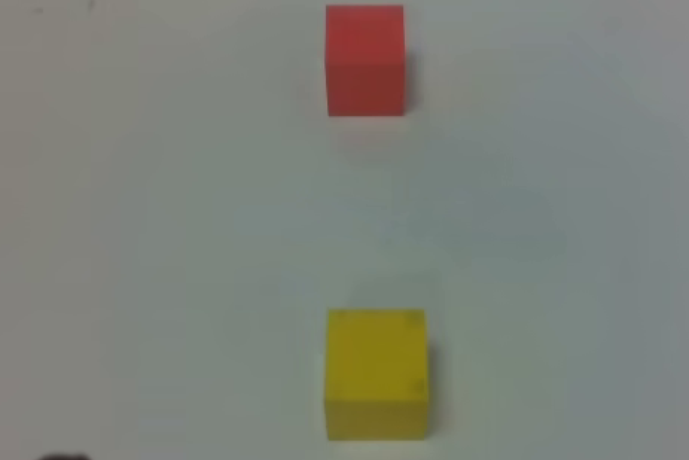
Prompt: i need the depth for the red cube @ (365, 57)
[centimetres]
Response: The z-distance from the camera to the red cube @ (365, 57) is 44 centimetres.

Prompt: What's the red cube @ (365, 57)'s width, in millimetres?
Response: The red cube @ (365, 57) is roughly 39 millimetres across.

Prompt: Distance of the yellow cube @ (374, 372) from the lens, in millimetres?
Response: The distance between the lens and the yellow cube @ (374, 372) is 346 millimetres.

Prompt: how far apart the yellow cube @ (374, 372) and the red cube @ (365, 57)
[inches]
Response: The distance of the yellow cube @ (374, 372) from the red cube @ (365, 57) is about 7 inches.

